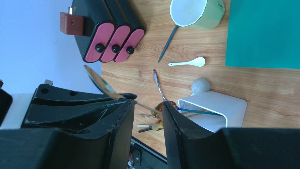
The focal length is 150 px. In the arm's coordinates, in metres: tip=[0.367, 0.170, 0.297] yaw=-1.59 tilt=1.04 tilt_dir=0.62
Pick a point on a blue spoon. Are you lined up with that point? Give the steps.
Blue spoon: at (167, 42)
Spot straight below the gripper: (237, 81)
Offset right in the picture ≈ -0.196 m
Offset up in the picture ≈ 0.107 m
Picture right, in the arm's axes = (cos(yaw), sin(yaw)) = (cos(-1.59), sin(-1.59)) = (-0.019, -1.000)
Picture up, in the arm's axes = (-sin(yaw), cos(yaw)) = (1.000, -0.019)
Move = offset right * picture right + offset up * picture up = -0.196 * (-0.019, -1.000) + 0.107 * (1.000, -0.019) = (0.111, 0.194) m
New position = tip + move = (0.367, 0.170) + (0.111, 0.194) = (0.478, 0.364) m
Distance to move = sqrt(0.111^2 + 0.194^2) = 0.224 m
Lined up (within 0.02 m)? 0.224 >= 0.02, so no
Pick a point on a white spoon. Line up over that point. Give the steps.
White spoon: at (188, 63)
Spot straight below the gripper: (237, 81)
Offset right in the picture ≈ -0.125 m
Offset up in the picture ≈ 0.043 m
Picture right, in the arm's axes = (cos(yaw), sin(yaw)) = (cos(-1.59), sin(-1.59)) = (-0.019, -1.000)
Picture up, in the arm's axes = (-sin(yaw), cos(yaw)) = (1.000, -0.019)
Move = offset right * picture right + offset up * picture up = -0.125 * (-0.019, -1.000) + 0.043 * (1.000, -0.019) = (0.045, 0.124) m
New position = tip + move = (0.367, 0.170) + (0.045, 0.124) = (0.412, 0.294) m
Distance to move = sqrt(0.045^2 + 0.124^2) = 0.132 m
Lined up before the move (within 0.02 m)? 0.132 >= 0.02, so no
